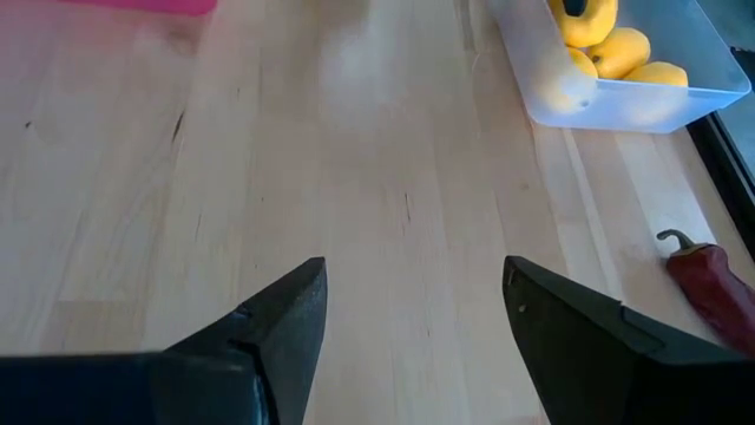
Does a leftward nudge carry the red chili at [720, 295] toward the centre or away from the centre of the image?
toward the centre
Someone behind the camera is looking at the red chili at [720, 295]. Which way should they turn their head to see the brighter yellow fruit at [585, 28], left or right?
left
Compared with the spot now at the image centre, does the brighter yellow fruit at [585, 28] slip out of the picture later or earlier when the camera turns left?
earlier
